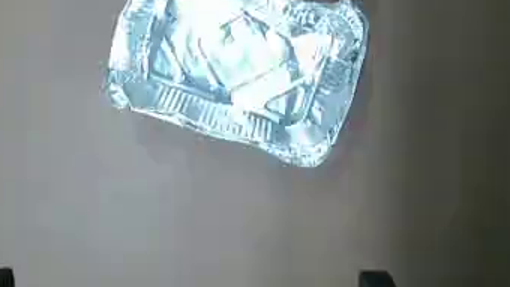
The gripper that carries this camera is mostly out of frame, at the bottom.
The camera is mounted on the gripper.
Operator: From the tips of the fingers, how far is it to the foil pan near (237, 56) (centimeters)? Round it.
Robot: 42 centimeters
